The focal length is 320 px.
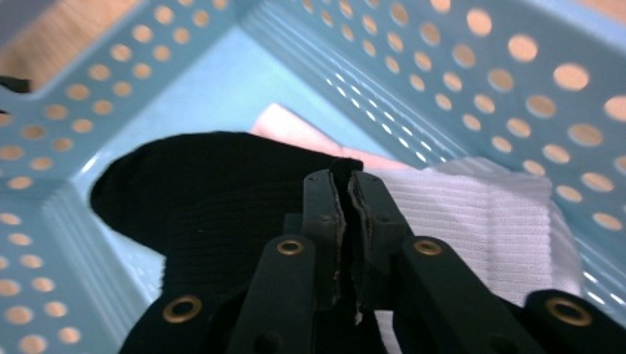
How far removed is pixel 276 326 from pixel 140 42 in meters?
0.173

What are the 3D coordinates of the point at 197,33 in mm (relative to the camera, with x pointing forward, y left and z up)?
(185, 67, 83)

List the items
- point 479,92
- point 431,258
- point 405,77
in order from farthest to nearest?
point 405,77 > point 479,92 > point 431,258

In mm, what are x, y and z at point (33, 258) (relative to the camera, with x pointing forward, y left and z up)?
(160, 140, -41)

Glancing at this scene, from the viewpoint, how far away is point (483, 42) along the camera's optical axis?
102 millimetres

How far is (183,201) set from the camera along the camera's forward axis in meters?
0.148

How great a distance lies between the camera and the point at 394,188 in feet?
0.408

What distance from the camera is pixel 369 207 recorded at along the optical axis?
82 mm

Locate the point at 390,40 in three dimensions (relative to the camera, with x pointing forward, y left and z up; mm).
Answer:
(139, -34, 59)

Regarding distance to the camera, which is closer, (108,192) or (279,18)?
(108,192)

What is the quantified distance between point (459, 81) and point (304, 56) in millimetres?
93

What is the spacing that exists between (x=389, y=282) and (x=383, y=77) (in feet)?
0.393

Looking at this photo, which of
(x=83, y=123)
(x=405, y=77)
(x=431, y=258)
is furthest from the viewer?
(x=83, y=123)

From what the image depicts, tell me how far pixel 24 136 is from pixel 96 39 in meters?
0.061

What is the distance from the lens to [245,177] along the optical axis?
14.4 centimetres

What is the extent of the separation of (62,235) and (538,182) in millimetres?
237

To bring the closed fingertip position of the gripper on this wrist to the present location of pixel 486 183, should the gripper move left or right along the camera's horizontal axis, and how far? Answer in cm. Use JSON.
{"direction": "right", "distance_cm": 5.9}

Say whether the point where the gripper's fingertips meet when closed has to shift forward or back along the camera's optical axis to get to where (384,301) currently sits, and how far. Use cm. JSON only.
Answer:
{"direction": "back", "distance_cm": 3.6}

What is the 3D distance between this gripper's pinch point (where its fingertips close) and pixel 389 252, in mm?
40

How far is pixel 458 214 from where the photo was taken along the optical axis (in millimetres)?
124

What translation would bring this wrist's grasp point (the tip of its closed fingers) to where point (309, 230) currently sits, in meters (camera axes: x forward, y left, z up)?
(-0.034, 0.010, -0.007)

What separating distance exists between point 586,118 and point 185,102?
0.187 meters

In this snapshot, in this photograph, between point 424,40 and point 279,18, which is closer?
point 424,40

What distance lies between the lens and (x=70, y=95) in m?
0.161

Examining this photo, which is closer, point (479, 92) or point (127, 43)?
point (479, 92)

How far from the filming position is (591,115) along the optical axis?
3.60 inches

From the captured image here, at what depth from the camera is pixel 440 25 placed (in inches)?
4.35
